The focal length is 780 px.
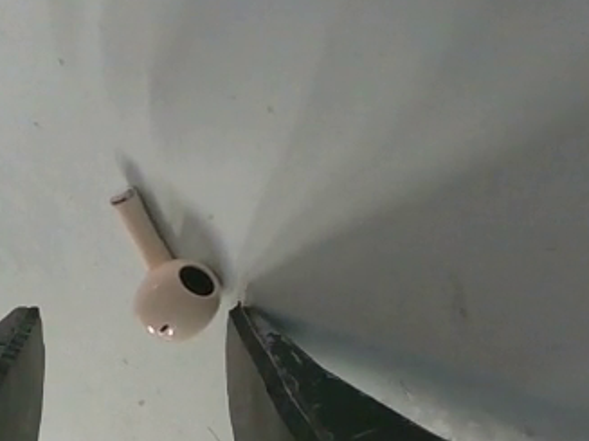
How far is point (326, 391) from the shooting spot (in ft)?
0.331

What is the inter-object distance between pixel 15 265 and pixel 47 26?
0.397 ft

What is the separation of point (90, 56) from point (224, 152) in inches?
1.32

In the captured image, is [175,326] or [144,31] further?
[175,326]

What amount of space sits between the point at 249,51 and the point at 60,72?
0.056 metres

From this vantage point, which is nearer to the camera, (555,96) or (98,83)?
(555,96)

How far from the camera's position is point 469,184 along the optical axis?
9.4cm

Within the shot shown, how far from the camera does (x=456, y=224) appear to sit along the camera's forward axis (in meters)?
0.099

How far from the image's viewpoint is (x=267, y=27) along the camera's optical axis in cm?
10.1

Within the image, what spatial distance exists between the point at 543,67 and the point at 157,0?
5.8cm

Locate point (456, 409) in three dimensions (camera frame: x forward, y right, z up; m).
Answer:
(0.120, 0.023, -0.028)

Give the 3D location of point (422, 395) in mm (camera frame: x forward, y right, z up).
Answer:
(124, 19, -27)

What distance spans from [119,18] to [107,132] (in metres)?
0.030

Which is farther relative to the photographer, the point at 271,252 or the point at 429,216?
the point at 271,252

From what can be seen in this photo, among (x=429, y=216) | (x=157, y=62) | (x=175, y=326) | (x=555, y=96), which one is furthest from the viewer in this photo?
(x=175, y=326)

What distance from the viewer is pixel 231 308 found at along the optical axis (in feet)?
0.495

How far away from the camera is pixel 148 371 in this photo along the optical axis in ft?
0.672

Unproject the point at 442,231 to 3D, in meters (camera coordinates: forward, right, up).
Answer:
(0.101, 0.018, -0.001)

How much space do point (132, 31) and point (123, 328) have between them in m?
0.099

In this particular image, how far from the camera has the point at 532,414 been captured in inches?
4.30

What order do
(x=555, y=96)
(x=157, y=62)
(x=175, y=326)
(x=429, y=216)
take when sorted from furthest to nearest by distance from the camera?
(x=175, y=326)
(x=157, y=62)
(x=429, y=216)
(x=555, y=96)

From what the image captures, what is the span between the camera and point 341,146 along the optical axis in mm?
105

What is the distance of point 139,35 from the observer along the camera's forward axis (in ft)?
0.401
